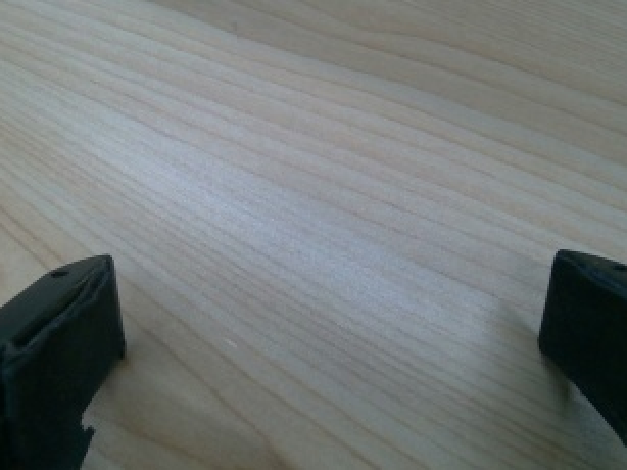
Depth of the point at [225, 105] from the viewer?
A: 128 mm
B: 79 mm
A

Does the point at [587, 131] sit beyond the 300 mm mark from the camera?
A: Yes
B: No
B

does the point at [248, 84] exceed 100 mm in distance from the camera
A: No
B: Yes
B

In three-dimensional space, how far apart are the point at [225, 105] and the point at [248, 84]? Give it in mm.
10 mm.

